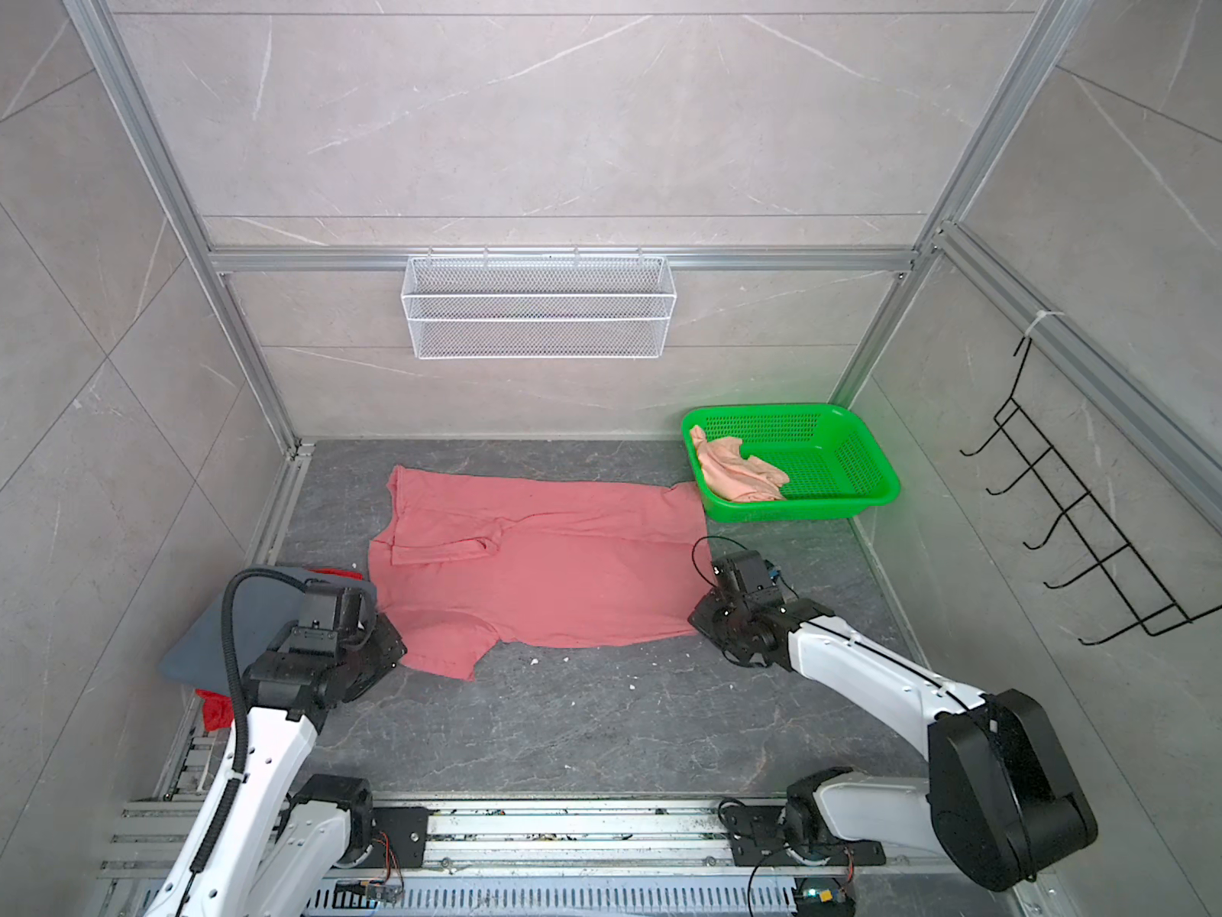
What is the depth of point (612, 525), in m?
1.08
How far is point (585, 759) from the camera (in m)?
0.82
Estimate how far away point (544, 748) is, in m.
0.83
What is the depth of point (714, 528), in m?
1.08
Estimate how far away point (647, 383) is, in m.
1.16
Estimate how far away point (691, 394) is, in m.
1.18
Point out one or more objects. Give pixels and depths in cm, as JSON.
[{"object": "green plastic laundry basket", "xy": [750, 464], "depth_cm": 113.3}]
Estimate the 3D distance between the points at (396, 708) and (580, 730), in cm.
28.7
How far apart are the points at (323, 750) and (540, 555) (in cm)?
46.9
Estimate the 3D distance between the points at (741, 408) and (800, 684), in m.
0.56
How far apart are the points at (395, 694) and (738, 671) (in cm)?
55.4
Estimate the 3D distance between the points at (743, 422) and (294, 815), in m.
1.03
